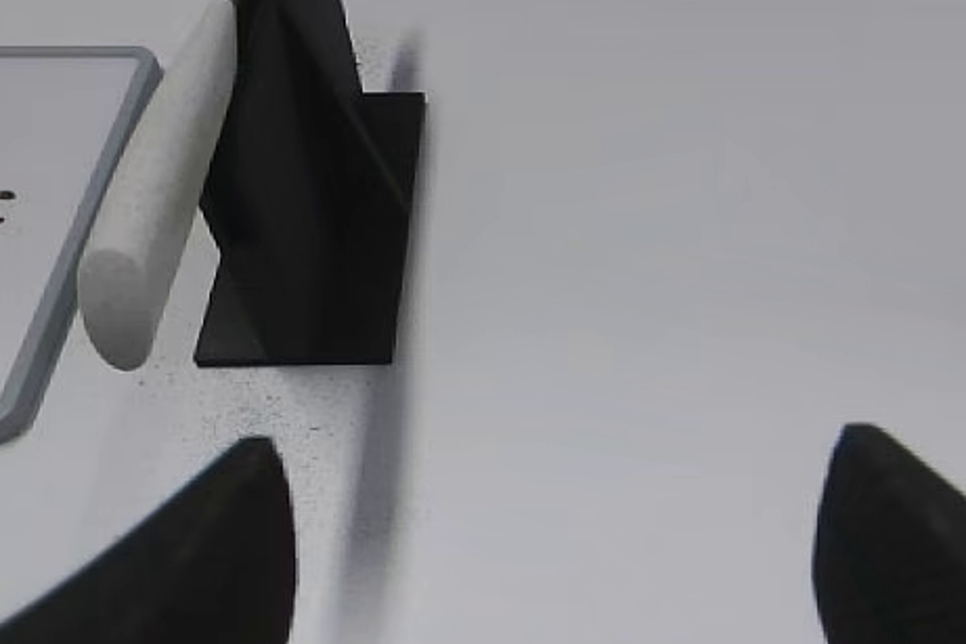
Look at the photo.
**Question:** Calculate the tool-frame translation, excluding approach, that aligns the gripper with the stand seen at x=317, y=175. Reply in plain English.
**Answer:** It's 8.9 centimeters left and 4.7 centimeters down.

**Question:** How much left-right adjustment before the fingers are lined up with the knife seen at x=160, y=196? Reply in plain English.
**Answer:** Something like 10.1 centimeters left.

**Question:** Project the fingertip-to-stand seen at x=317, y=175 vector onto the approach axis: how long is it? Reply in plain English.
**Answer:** Approx. 28.4 centimeters.

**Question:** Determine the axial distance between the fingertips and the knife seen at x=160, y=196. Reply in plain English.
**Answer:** That'd be 15.8 centimeters.

